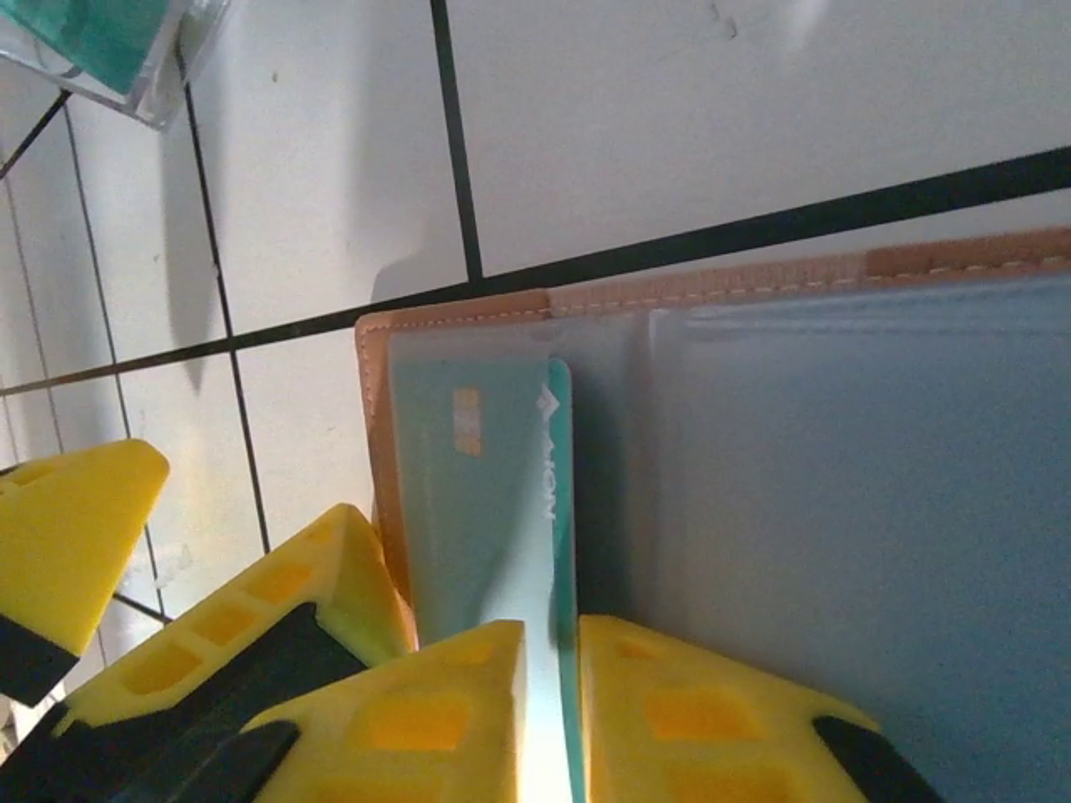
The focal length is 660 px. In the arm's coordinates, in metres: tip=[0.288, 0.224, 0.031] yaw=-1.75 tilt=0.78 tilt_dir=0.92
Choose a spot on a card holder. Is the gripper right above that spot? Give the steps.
Card holder: pixel (837, 504)
Where the gripper would land: (565, 643)
Gap right in the picture: about 0.033 m
Gap up in the picture: about 0.024 m
Picture right, in the arm's axes = (cos(yaw), sin(yaw)) = (cos(-1.75), sin(-1.75)) = (-0.178, -0.984)
Picture up, in the arm's axes = (-sin(yaw), cos(yaw)) = (0.984, -0.178)
Move = gap right * picture right + gap up * picture up = 0.033 * (-0.178, -0.984) + 0.024 * (0.984, -0.178) = (0.018, -0.037) m
Target = tip + move = (0.288, 0.224) + (0.018, -0.037) = (0.306, 0.187) m
Length of the move = sqrt(0.018^2 + (-0.037)^2) = 0.041 m
Lined up (within 0.02 m)? 0.041 >= 0.02, so no
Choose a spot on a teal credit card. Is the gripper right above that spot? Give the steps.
Teal credit card: pixel (561, 485)
Where the gripper would land: (565, 643)
Gap right in the picture: about -0.001 m
Gap up in the picture: about 0.023 m
Picture right, in the arm's axes = (cos(yaw), sin(yaw)) = (cos(-1.75), sin(-1.75)) = (-0.178, -0.984)
Picture up, in the arm's axes = (-sin(yaw), cos(yaw)) = (0.984, -0.178)
Move = gap right * picture right + gap up * picture up = -0.001 * (-0.178, -0.984) + 0.023 * (0.984, -0.178) = (0.023, -0.003) m
Target = tip + move = (0.288, 0.224) + (0.023, -0.003) = (0.311, 0.221) m
Length of the move = sqrt(0.023^2 + (-0.003)^2) = 0.023 m
Lined up (within 0.02 m)? 0.023 >= 0.02, so no
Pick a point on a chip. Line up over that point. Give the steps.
Chip: pixel (467, 424)
Where the gripper would land: (565, 643)
Gap right in the picture: about -0.023 m
Gap up in the picture: about 0.029 m
Picture right, in the arm's axes = (cos(yaw), sin(yaw)) = (cos(-1.75), sin(-1.75)) = (-0.178, -0.984)
Picture up, in the arm's axes = (-sin(yaw), cos(yaw)) = (0.984, -0.178)
Move = gap right * picture right + gap up * picture up = -0.023 * (-0.178, -0.984) + 0.029 * (0.984, -0.178) = (0.033, 0.017) m
Target = tip + move = (0.288, 0.224) + (0.033, 0.017) = (0.321, 0.241) m
Length of the move = sqrt(0.033^2 + 0.017^2) = 0.037 m
Already lined up (within 0.02 m)? 0.037 >= 0.02, so no
